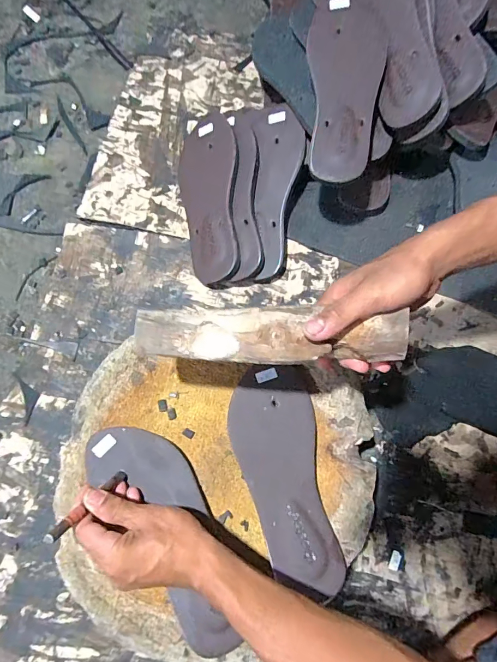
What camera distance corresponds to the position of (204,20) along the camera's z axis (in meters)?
0.652

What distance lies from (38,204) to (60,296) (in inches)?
6.06

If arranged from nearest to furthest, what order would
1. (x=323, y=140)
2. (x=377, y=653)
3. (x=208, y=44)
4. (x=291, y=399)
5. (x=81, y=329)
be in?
(x=377, y=653) < (x=291, y=399) < (x=323, y=140) < (x=81, y=329) < (x=208, y=44)

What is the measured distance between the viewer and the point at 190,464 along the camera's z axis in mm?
426

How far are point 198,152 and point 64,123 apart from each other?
0.235 metres

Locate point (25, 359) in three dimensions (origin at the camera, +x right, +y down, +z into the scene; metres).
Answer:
(-0.310, 0.040, 0.528)

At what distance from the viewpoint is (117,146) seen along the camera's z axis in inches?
23.84

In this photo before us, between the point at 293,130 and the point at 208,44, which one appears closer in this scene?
the point at 293,130

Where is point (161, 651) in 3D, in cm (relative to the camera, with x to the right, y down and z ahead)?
(-8.7, 31.9, 36.2)

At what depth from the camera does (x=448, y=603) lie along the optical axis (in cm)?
44.8

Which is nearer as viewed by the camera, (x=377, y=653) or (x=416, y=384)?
(x=377, y=653)

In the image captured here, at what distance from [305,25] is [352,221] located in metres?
0.268

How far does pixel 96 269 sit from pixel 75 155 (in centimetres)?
19.4

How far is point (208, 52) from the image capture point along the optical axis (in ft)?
2.102

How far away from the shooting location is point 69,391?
0.517m

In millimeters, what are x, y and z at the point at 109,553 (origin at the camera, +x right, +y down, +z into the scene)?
(-120, 194, 321)

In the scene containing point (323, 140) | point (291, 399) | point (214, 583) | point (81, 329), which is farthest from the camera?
point (81, 329)

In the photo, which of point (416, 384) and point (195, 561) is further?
point (416, 384)

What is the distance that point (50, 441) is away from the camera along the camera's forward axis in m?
0.500

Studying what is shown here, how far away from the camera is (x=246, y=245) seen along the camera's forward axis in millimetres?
534

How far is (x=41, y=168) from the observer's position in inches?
23.65

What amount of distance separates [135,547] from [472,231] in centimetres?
39.4

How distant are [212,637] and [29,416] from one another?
354mm
